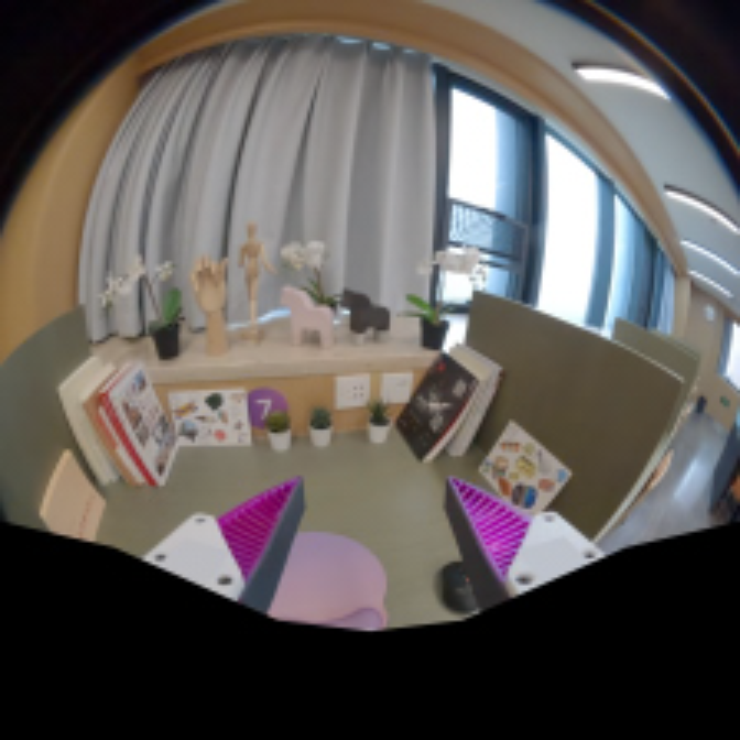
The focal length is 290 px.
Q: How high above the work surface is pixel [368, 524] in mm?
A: 0
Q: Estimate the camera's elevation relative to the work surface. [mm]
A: 464
